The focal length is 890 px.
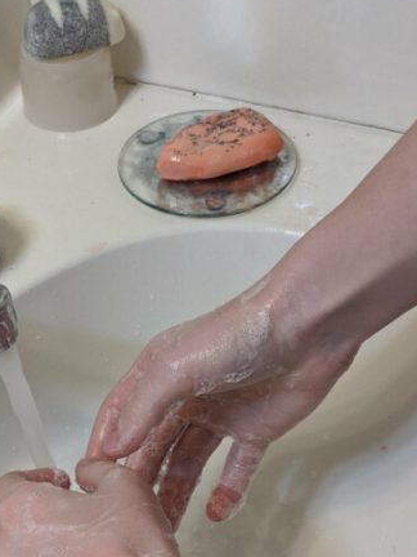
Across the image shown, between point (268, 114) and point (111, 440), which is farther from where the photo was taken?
point (268, 114)

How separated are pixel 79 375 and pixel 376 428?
0.20 metres

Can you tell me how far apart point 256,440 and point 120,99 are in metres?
0.29

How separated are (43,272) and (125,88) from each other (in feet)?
0.65

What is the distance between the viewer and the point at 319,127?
626 mm

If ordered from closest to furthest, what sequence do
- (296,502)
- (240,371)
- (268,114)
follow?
(240,371) < (296,502) < (268,114)

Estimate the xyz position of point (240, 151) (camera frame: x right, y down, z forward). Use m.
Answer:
(0.02, -0.08, 0.58)

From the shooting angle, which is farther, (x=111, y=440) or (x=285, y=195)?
(x=285, y=195)

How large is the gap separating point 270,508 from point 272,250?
161mm

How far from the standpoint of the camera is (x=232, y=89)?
0.65 meters

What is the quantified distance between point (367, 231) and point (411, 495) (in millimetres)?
179

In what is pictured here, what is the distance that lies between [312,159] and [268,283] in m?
0.18

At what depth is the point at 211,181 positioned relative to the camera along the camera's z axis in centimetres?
59

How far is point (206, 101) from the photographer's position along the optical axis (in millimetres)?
657

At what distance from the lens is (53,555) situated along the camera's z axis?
1.16 ft

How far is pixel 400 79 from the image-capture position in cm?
59

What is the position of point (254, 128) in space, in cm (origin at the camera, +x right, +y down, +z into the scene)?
(3, -10, 59)

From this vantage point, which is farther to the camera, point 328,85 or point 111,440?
point 328,85

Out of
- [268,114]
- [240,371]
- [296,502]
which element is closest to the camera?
[240,371]

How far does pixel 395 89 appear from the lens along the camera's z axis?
0.59 m

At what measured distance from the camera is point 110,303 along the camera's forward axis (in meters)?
0.58

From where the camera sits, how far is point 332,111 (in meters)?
0.62

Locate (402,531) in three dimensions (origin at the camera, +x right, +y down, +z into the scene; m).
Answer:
(0.11, 0.14, 0.50)
